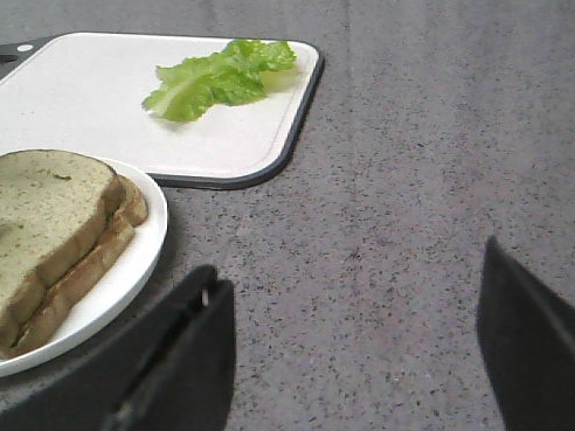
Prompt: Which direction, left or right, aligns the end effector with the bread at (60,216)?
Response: left

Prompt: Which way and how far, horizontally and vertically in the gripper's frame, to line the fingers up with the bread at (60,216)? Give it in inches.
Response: 6.9 to the left, 3.7 down

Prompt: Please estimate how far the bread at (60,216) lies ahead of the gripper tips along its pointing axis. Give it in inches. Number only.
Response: 8.5

